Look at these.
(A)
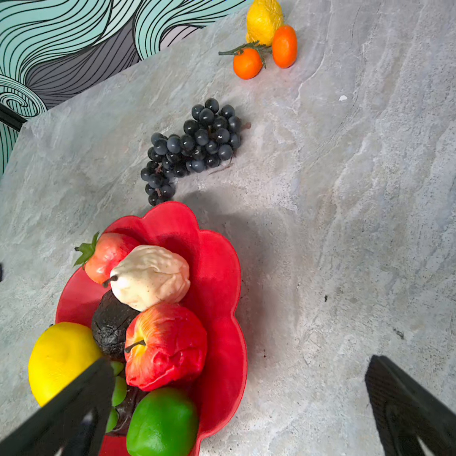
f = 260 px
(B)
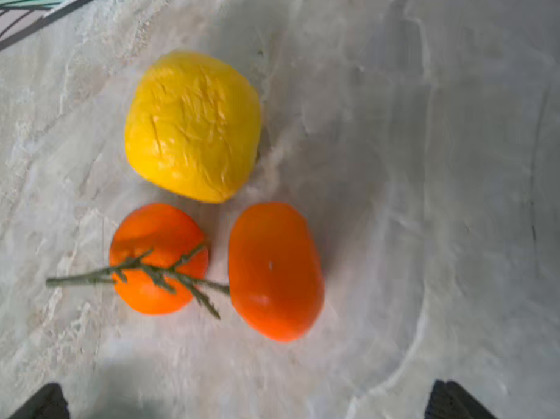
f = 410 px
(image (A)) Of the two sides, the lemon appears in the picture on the left.
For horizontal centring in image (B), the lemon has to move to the right.
